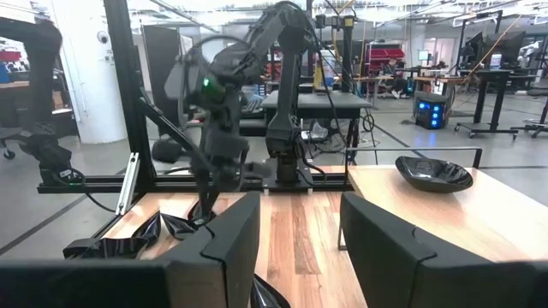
Find the depth of the spot at pixel (242, 264). Round it.
8 cm
What is the true 3D distance from the spot at pixel (384, 251) to the spot at pixel (353, 233)? Round it.
2 cm
So is the spot at pixel (49, 135) further from the camera than 90 cm, would you say?
No
Distance, the spot at pixel (509, 72) to the spot at pixel (252, 295)? Round it.
473 cm
So how far away from us is the spot at pixel (252, 295) in this picture? Round it.
37 cm
